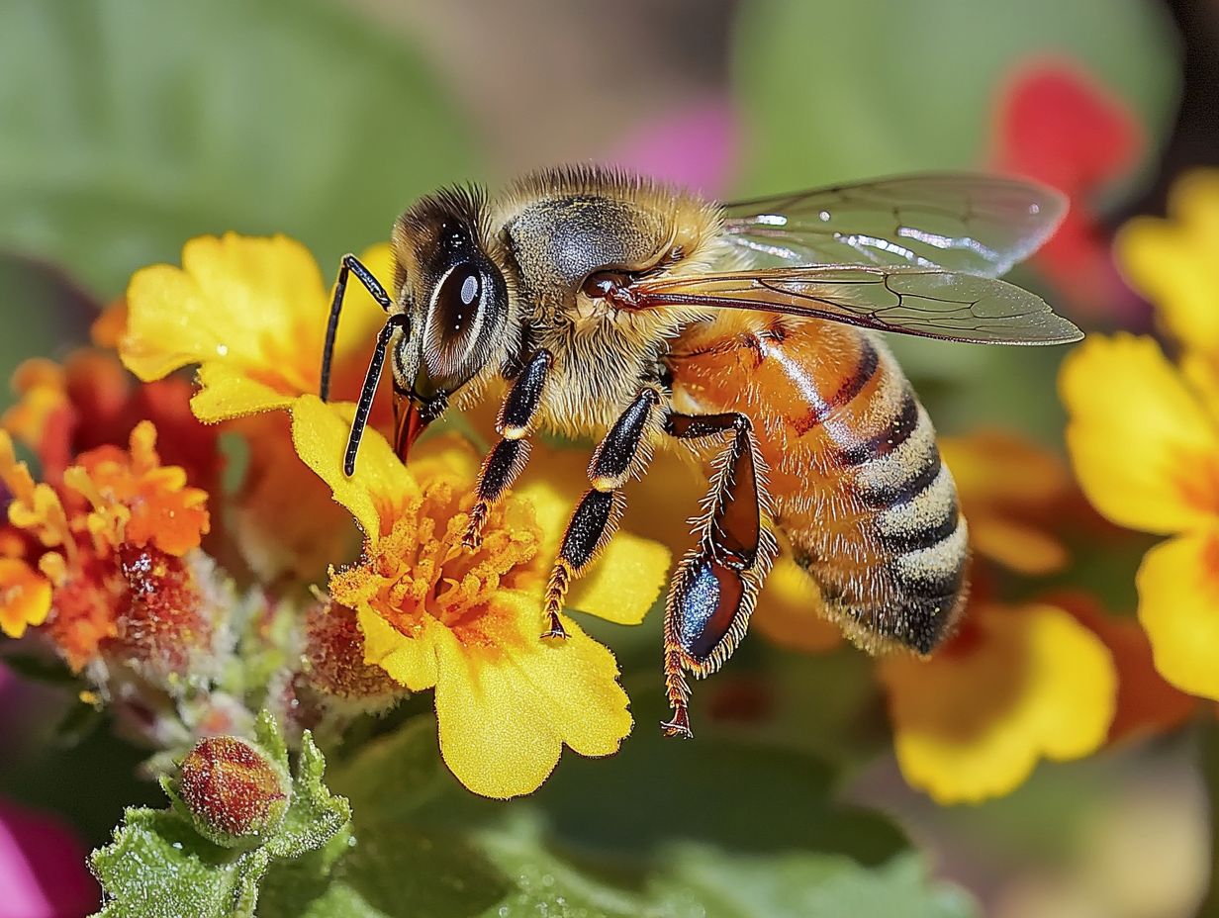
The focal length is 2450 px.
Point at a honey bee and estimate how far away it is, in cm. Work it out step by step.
Pixel: (718, 374)
Edges: (334, 302), (1078, 337)
Size in pixels = √((1078 - 334)² + (337 - 302)²) = 745 px
Actual size ≈ 1.4 cm
Depth = focal length × actual size / size in pixels = 2450 × 1.4 / 745 = 4.6 cm
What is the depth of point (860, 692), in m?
0.054
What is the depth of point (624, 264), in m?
0.044
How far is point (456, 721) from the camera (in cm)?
4.0
